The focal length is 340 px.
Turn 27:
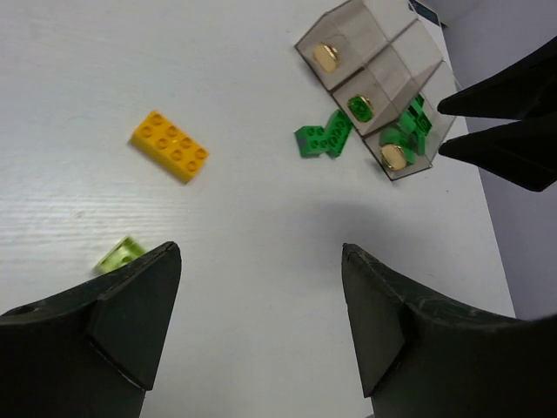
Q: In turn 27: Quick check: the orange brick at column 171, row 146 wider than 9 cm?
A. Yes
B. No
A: B
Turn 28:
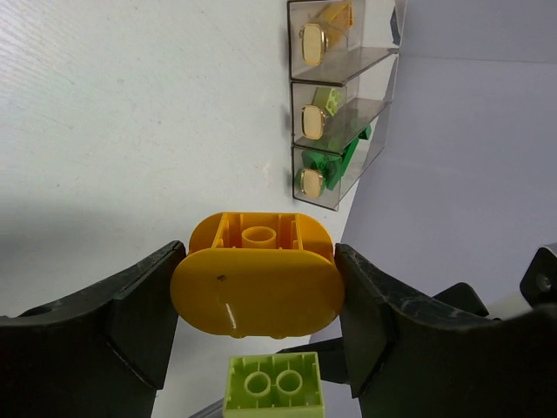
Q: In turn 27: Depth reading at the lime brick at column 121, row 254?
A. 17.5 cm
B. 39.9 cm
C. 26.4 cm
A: C
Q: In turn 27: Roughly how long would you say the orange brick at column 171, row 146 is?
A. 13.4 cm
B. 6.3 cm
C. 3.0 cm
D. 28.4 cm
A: B
